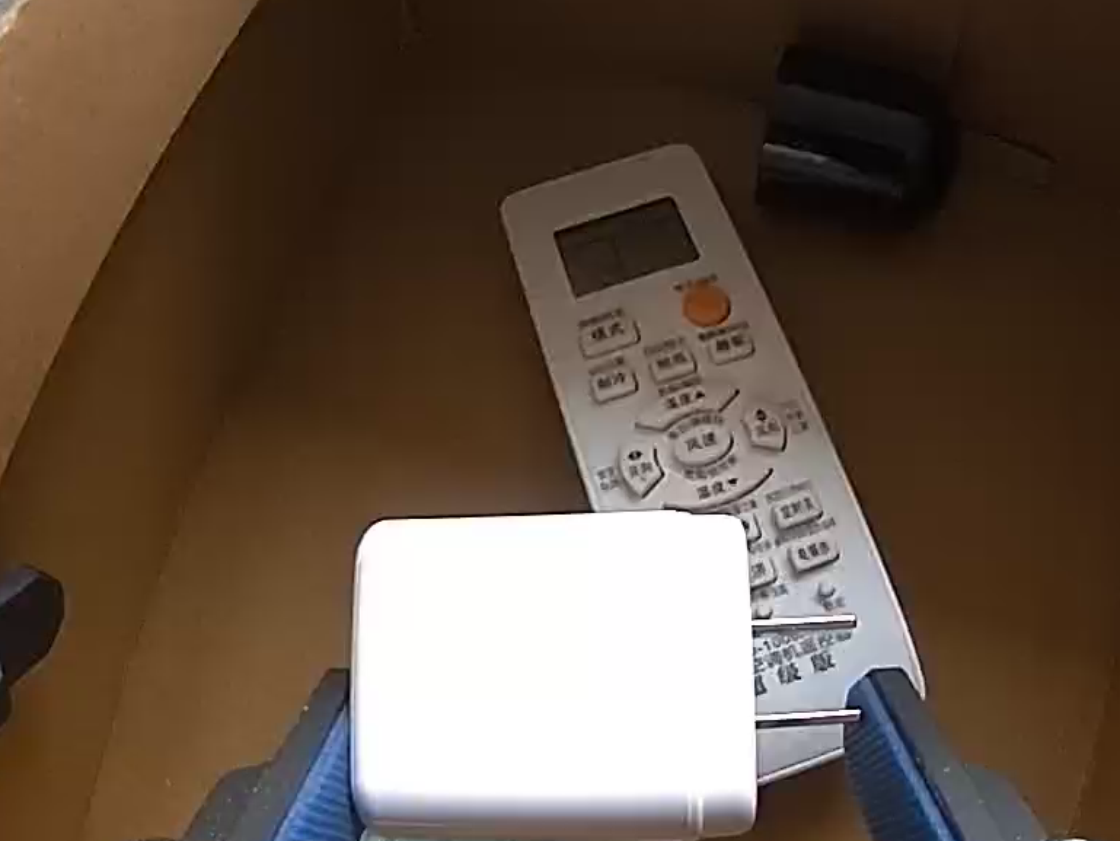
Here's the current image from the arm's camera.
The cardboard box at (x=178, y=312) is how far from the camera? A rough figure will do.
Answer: I'd say 0.17 m.
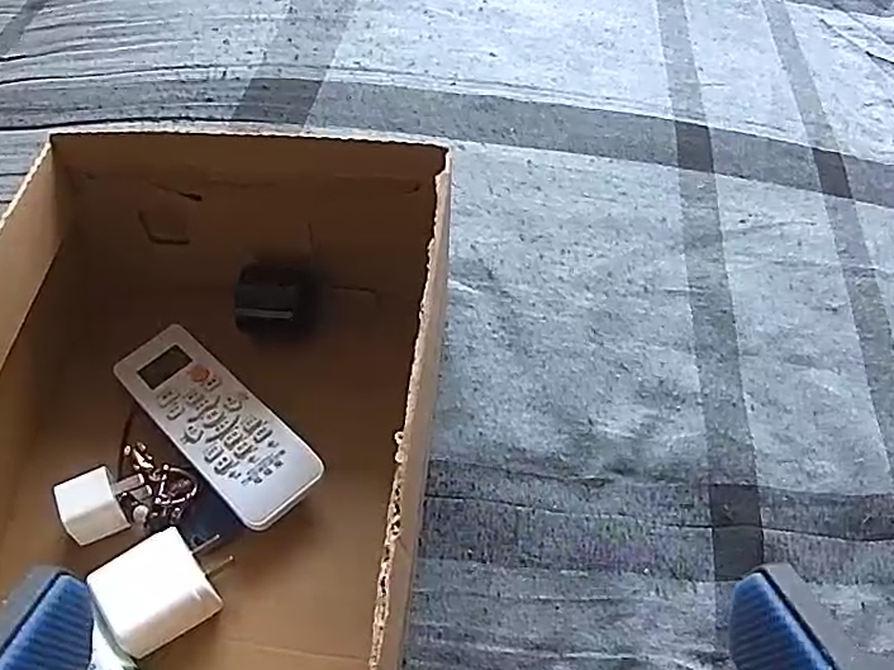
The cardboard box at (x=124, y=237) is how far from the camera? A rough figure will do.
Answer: I'd say 0.43 m.
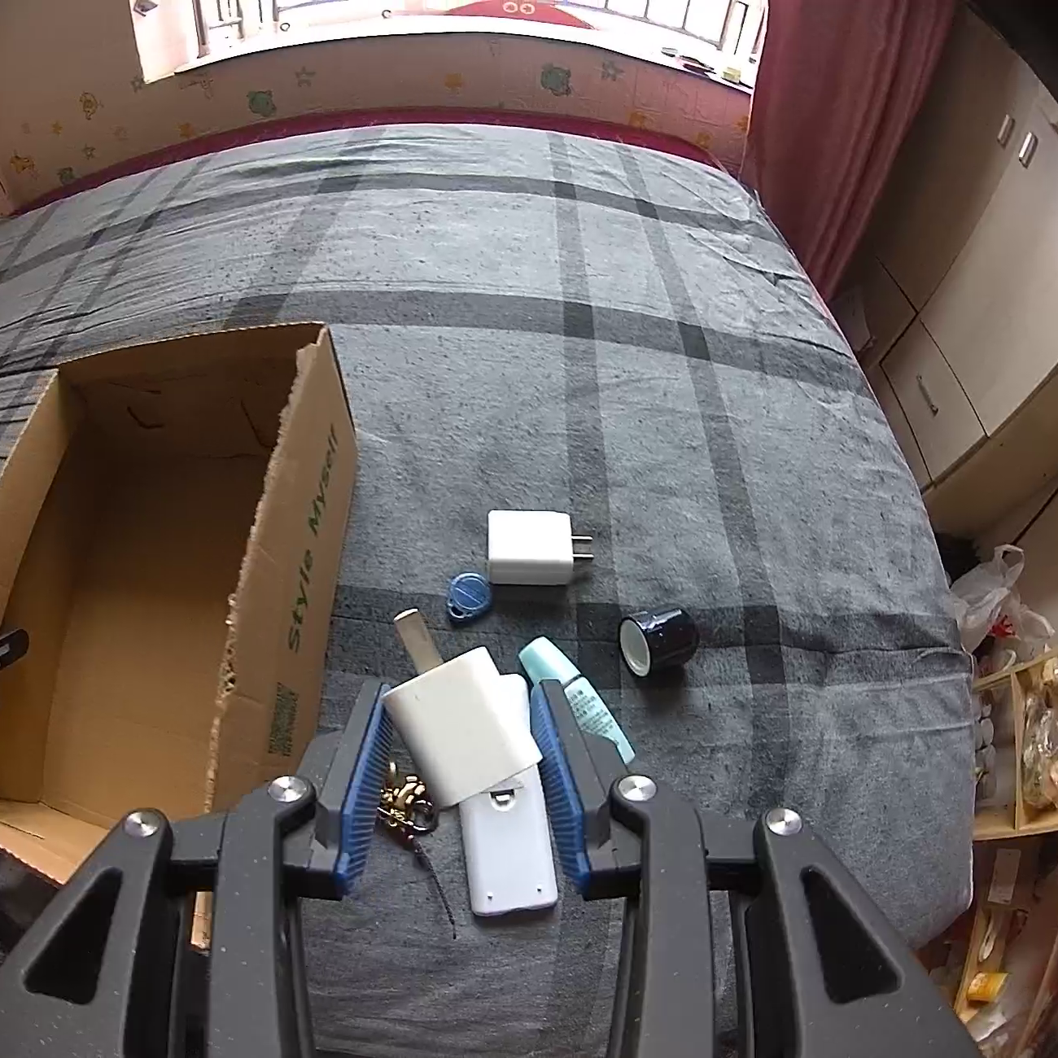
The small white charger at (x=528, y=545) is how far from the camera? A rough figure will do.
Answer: I'd say 0.30 m.
